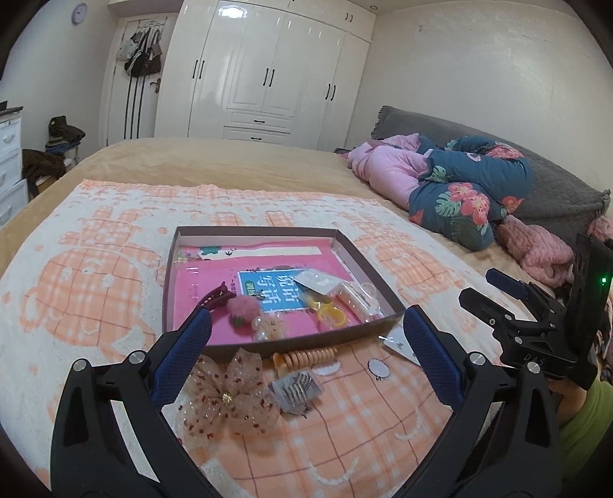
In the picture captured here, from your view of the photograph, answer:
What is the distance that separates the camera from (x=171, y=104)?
1891mm

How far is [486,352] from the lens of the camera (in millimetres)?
273

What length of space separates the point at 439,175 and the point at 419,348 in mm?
867

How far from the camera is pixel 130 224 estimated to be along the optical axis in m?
0.368

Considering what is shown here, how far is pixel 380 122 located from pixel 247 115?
1438 millimetres

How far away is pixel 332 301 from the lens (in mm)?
318

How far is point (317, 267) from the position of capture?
0.402 meters

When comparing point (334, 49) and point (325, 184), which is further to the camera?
point (334, 49)

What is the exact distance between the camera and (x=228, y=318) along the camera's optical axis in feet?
0.873

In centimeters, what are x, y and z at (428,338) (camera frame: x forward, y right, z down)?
(8.3, 5.1, 3.9)

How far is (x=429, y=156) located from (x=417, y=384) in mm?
837

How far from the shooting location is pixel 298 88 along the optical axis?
7.636 ft

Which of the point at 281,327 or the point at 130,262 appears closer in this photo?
the point at 281,327

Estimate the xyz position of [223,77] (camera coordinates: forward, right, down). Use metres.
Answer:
(1.962, -0.884, -1.789)

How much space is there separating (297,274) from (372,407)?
227 mm

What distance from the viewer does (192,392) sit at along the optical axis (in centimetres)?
15.2

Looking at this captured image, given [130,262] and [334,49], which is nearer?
[130,262]

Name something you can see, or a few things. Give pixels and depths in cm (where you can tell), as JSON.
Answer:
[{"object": "orange coil tie", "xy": [306, 356]}, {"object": "shallow brown tray", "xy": [264, 231], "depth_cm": 41.0}, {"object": "sheer bow", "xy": [226, 398], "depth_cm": 15.6}, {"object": "yellow ring pack", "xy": [329, 311]}, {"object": "pink pompom", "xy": [244, 309], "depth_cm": 24.8}]
